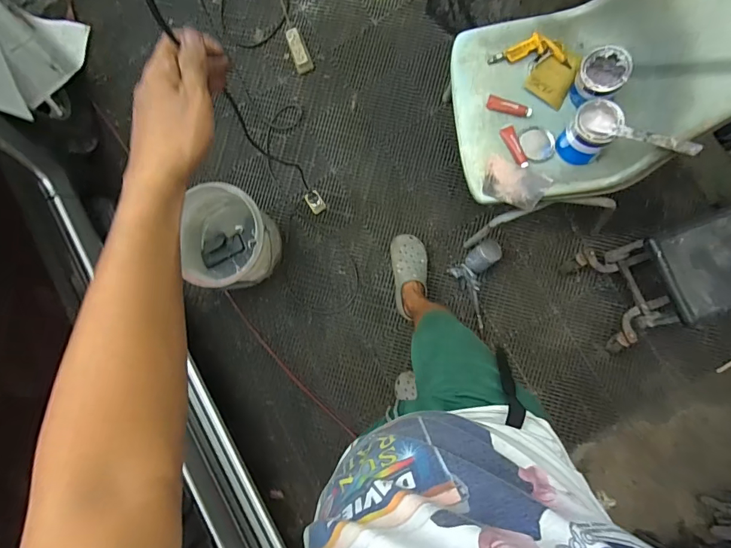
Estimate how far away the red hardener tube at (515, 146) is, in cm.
103.9
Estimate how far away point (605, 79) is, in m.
0.935
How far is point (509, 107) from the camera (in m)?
1.036
